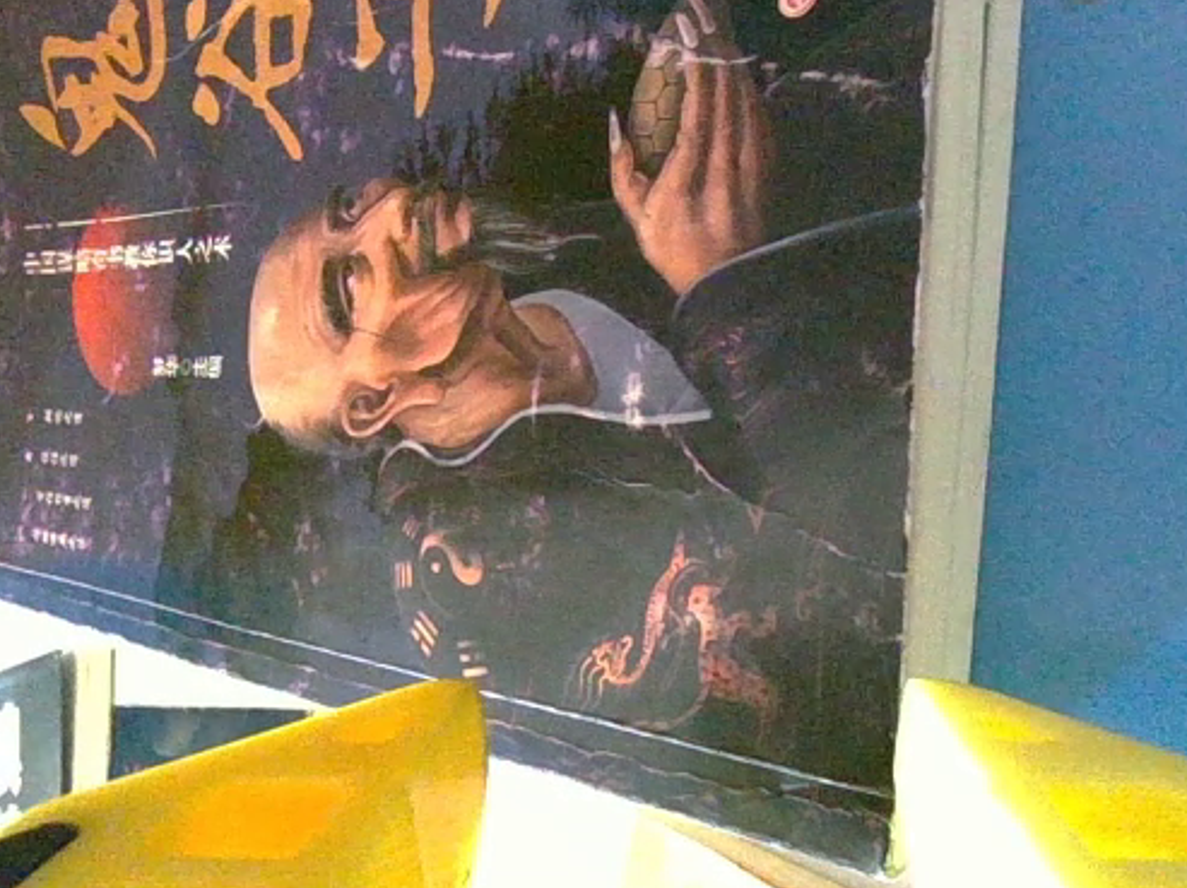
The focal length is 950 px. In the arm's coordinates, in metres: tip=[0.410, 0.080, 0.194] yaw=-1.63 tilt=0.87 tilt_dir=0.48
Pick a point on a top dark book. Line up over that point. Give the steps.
Top dark book: at (456, 172)
Going straight down, the gripper lands at: (752, 718)
Gap right in the image ≈ -0.043 m
Gap up in the image ≈ 0.075 m
Image right, in the arm's axes = (cos(yaw), sin(yaw)) = (cos(-1.63), sin(-1.63)) = (-0.059, -0.998)
Image up, in the arm's axes = (-sin(yaw), cos(yaw)) = (0.998, -0.059)
Move = gap right * image right + gap up * image up = -0.043 * (-0.059, -0.998) + 0.075 * (0.998, -0.059) = (0.077, 0.038) m
New position = tip + move = (0.410, 0.080) + (0.077, 0.038) = (0.487, 0.118) m
Distance to move = sqrt(0.077^2 + 0.038^2) = 0.086 m
Lined up already (within 0.02 m)? 0.086 >= 0.02, so no
